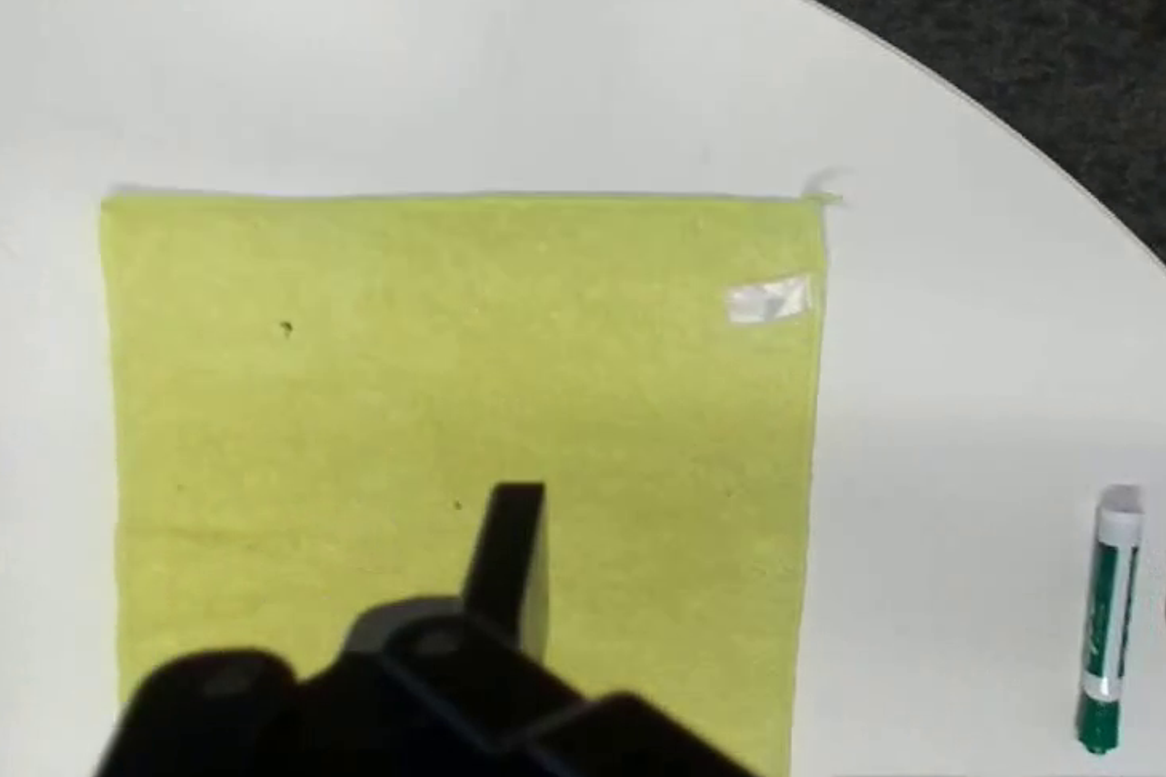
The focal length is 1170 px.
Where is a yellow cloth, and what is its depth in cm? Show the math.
Pixel: (477, 390)
Endpoints: (118, 489), (806, 491)
Size in the image = sqrt((806 - 118)^2 + (491 - 489)^2) = 688 px
Physical size: about 31.5 cm
Distance = focal length * physical size / size in the image = 1170 * 31.5 / 688 = 53.6 cm
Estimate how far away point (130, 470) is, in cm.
53.3
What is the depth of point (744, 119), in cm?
50.9
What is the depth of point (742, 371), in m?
0.53
